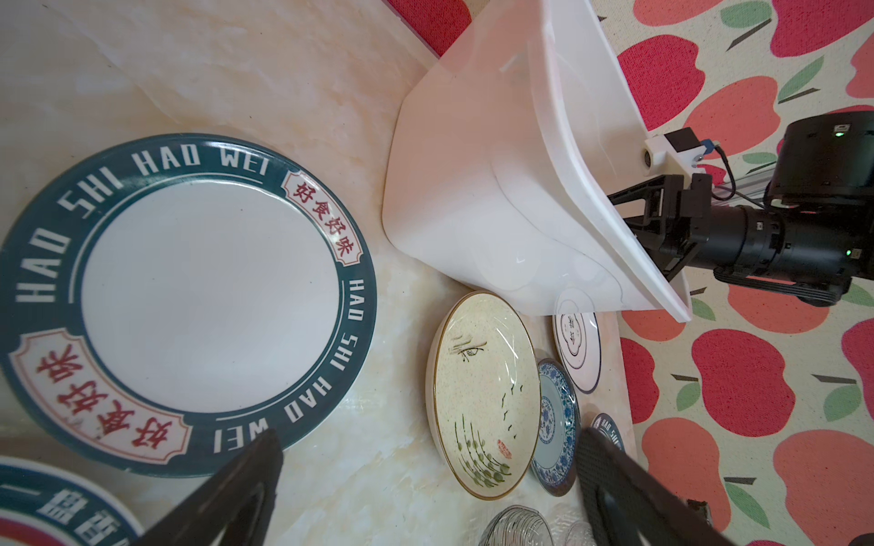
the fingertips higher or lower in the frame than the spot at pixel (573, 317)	lower
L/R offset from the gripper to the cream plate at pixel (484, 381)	5.7 centimeters right
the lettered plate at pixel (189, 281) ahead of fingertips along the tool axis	9.0 centimeters
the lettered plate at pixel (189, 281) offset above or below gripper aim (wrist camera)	0.3 centimeters up
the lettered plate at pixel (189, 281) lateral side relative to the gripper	left
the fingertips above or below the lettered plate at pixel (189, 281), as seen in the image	below
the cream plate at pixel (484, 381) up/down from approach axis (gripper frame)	16.3 centimeters down
